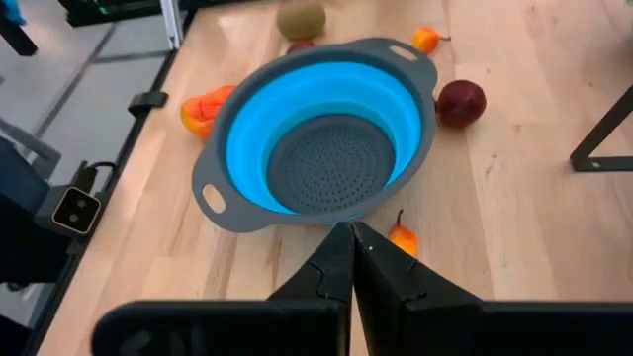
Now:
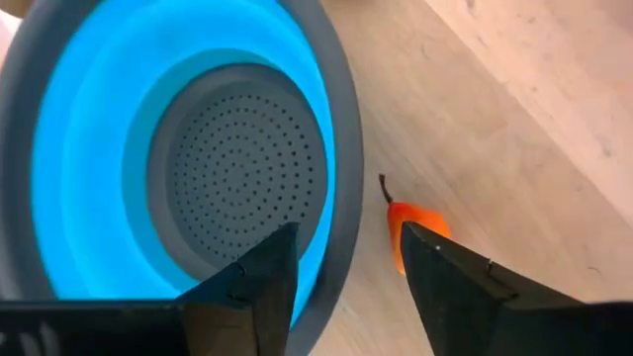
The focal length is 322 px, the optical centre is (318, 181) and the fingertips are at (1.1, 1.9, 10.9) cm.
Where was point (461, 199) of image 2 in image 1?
[429, 242]
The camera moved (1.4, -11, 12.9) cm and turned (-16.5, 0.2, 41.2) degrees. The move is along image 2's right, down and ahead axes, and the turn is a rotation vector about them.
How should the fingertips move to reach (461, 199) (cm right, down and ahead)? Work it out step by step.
Same point in image 1: (429, 242)
Lens distortion: small
With the camera's turn undone = (429, 242) rotated by (16.5, -0.2, -41.2) degrees = (411, 67)
Disparity in y = 67 − 199 = -132 px
Pixels from centre = 67 − 181 = -114 px
Depth = (focal length × move down − pixels from centre × move ahead) ÷ disparity = (322 × (-11) − (-114) × 12.9) ÷ (-132) = (-3542 − (-1470.6)) ÷ (-132) = -2071.4 ÷ (-132) = 15.7 cm
Right of the camera = (x − centre x) × depth ÷ focal length = (461 − 318) × 15.7 ÷ 322 = 7.0 cm
Down from the camera = (y − centre y) × depth ÷ focal length = (199 − 181) × 15.7 ÷ 322 = 0.9 cm
From the fingertips = (right, down, depth) − fingertips = (7.0, 0.9, 15.7) − (1.1, 1.9, 10.9) = (5.9, -1.0, 4.8) cm
Between the fingers? no
